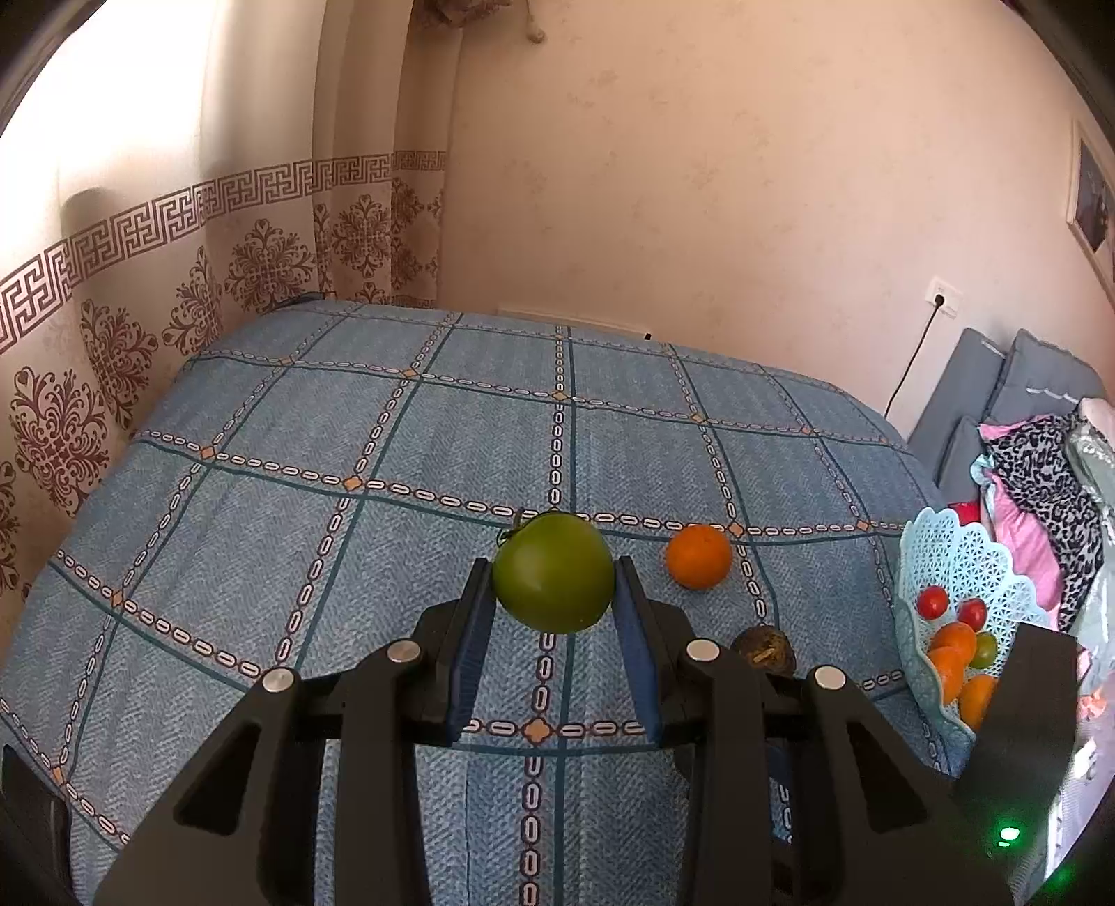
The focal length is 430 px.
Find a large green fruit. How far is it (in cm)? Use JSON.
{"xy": [551, 573], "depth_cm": 10.8}
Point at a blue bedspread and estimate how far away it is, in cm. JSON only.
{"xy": [315, 486], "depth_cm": 24.0}
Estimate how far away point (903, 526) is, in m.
0.288
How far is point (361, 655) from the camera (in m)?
0.172
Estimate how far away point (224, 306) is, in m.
0.392
